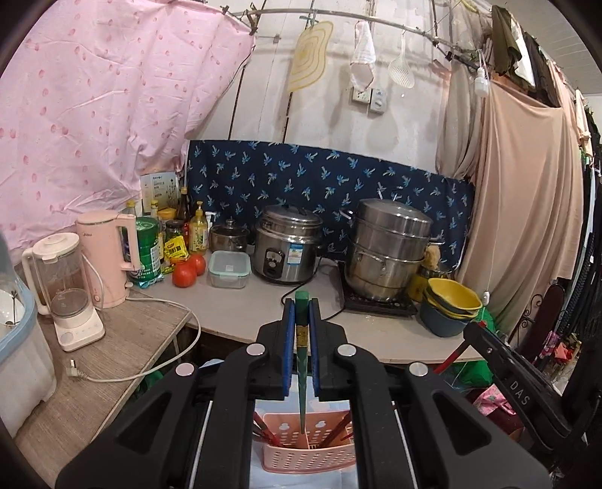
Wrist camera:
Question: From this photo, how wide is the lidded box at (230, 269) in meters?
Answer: roughly 0.150m

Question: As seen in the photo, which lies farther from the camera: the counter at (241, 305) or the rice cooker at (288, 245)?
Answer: That's the rice cooker.

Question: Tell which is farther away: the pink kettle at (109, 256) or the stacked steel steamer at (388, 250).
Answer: That would be the stacked steel steamer.

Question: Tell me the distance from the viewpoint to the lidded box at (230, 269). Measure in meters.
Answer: Its depth is about 0.756m.

